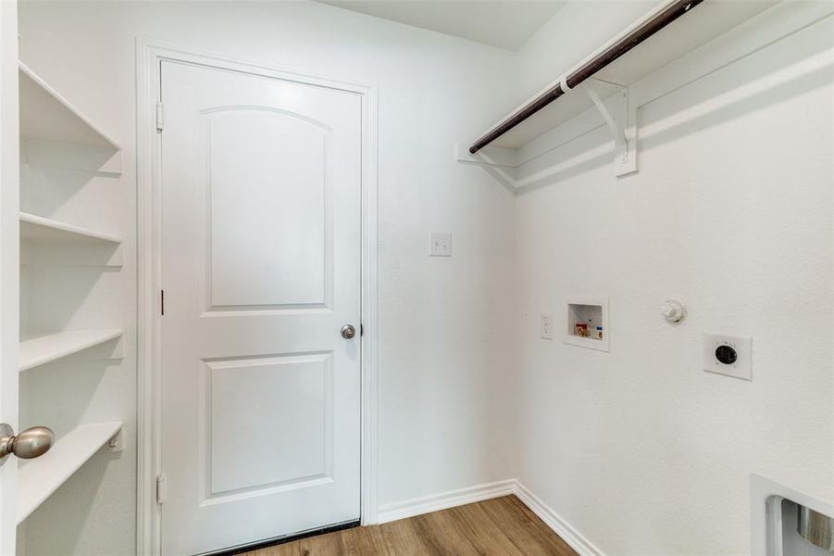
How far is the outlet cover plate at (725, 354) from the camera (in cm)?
104.4
